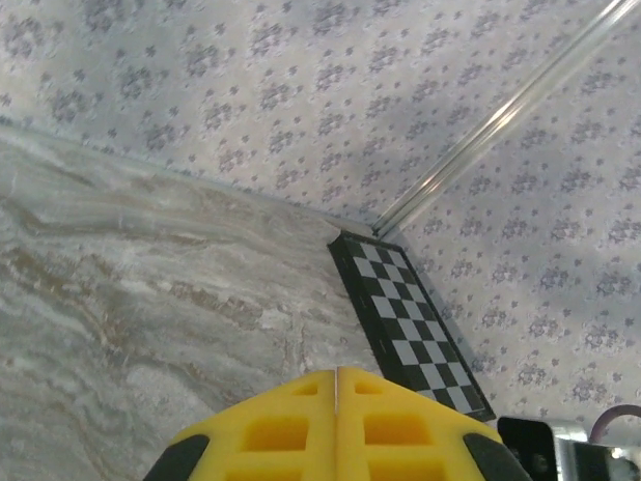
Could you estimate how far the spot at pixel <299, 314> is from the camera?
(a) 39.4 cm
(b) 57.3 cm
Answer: (b)
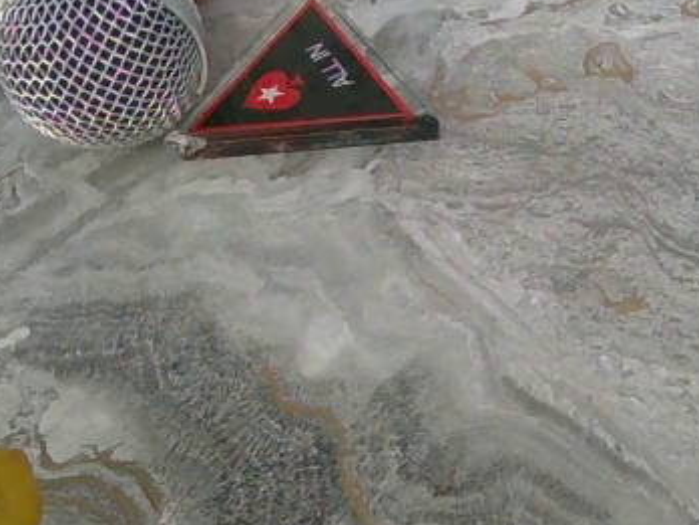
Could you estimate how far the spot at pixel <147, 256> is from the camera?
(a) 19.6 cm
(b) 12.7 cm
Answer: (a)
